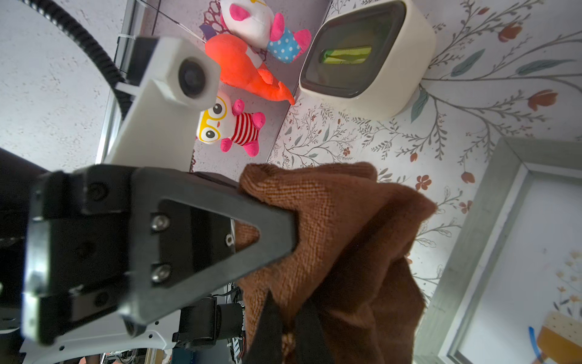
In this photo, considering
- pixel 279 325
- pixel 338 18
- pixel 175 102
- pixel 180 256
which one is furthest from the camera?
pixel 338 18

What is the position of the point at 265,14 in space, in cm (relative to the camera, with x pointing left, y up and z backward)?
(4.9, 32.0, -42.6)

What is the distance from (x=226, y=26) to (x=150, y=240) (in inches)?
20.98

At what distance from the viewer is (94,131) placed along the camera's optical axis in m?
0.468

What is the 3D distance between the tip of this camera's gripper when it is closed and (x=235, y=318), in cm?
42.3

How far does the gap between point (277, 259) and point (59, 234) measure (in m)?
0.076

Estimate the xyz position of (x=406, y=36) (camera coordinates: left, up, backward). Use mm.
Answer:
(-125, 140, -215)

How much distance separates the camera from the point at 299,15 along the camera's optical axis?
1.786ft

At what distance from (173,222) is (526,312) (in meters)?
0.244

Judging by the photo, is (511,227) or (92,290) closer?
(92,290)

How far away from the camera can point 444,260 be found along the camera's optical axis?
19.7 centimetres

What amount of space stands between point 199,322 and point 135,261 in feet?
1.261

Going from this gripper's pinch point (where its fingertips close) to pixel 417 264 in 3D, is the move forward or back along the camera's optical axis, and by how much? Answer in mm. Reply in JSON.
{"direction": "forward", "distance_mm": 119}

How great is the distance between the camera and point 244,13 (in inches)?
16.24

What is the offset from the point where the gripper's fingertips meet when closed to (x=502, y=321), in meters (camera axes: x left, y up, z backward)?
(-0.166, -0.053, -0.062)

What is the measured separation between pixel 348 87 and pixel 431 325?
255 millimetres

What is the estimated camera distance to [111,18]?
0.414 m

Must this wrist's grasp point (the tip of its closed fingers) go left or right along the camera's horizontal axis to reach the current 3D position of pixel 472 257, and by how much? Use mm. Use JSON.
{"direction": "right", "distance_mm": 163}

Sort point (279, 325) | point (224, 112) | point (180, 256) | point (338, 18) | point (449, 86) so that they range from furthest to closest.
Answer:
point (224, 112)
point (338, 18)
point (449, 86)
point (180, 256)
point (279, 325)

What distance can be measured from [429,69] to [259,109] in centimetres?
39.0

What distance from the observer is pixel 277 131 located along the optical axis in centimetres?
57.5

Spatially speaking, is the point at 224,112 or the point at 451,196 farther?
the point at 224,112

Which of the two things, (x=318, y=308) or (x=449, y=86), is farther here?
(x=449, y=86)

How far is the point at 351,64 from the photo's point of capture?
271 millimetres

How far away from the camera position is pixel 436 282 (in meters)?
0.197

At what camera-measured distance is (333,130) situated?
379mm

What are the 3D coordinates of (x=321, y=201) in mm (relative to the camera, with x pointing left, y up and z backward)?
(-12, -8, -78)
